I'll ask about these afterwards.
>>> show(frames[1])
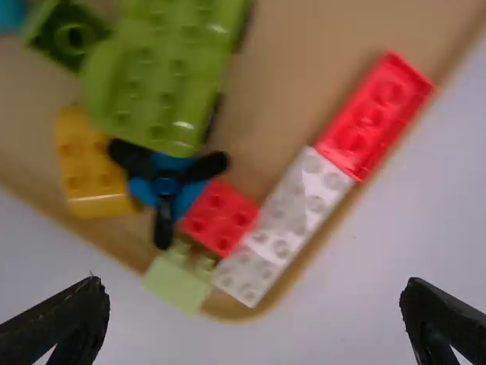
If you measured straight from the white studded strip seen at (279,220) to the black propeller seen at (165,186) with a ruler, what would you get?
6.3cm
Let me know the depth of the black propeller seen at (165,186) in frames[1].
15.0cm
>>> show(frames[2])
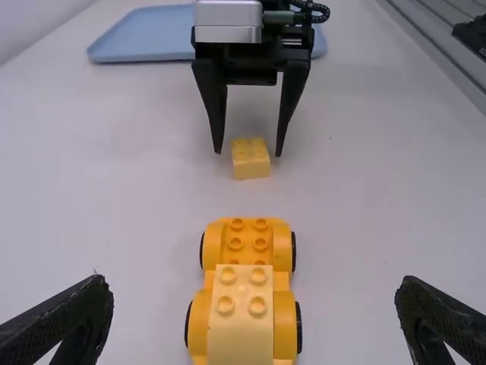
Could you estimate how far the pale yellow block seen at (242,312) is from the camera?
14.5cm
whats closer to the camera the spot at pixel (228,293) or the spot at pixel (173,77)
The spot at pixel (228,293)
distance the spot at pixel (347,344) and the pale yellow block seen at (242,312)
7.0cm
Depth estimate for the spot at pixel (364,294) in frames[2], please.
18.8cm
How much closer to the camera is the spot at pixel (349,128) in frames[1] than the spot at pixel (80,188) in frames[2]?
10.2cm
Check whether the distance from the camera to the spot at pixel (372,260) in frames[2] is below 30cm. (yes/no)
Yes
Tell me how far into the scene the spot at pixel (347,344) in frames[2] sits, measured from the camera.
16.8cm
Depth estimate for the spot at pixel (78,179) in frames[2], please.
27.5cm
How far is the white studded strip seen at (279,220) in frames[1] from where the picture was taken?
16.9cm
